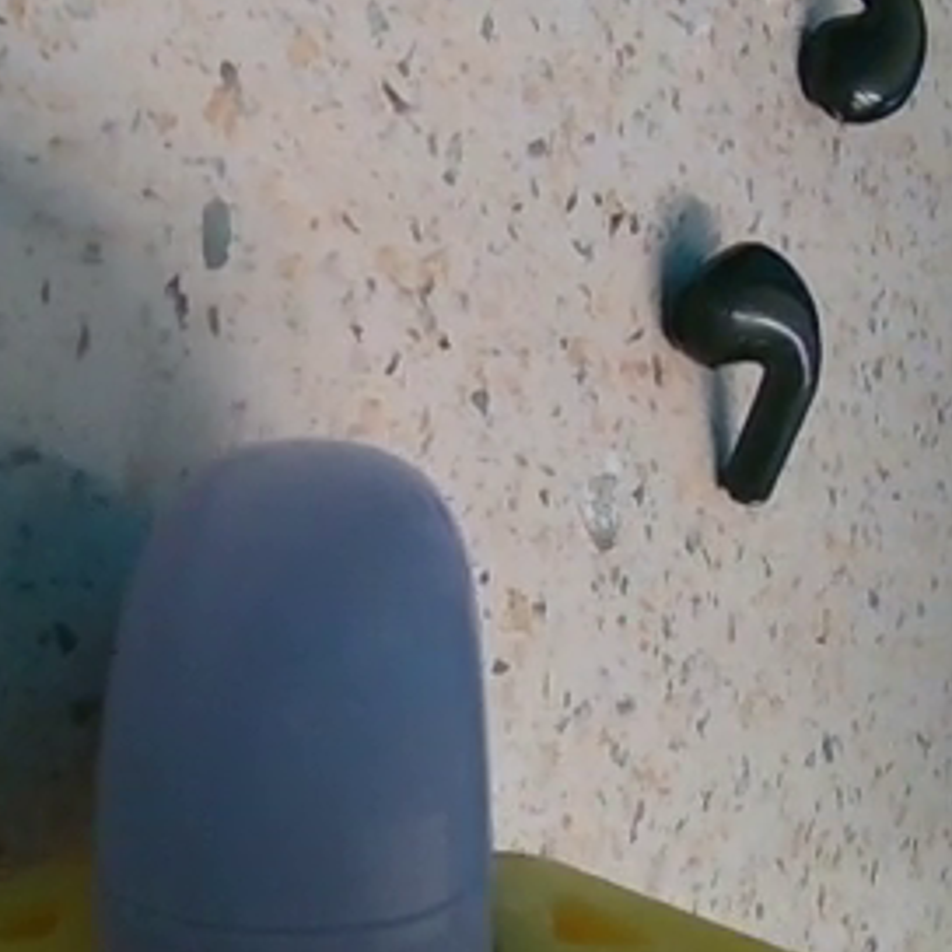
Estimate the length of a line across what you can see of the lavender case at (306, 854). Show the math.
Actual size ~ 1.9 cm
Opposite edges: (96, 854), (488, 854)
Size in pixels = 488 - 96 = 392 px
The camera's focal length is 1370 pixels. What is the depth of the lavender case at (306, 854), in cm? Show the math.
Distance from the camera = focal length * actual size / size in pixels = 1370 * 1.9 / 392 = 6.6 cm
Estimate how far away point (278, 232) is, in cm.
11.2
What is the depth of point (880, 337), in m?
0.209
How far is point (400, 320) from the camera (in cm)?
12.4
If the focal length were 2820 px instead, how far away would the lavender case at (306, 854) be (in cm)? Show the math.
Distance from the camera = focal length * actual size / size in pixels = 2820 * 1.9 / 392 = 13.7 cm
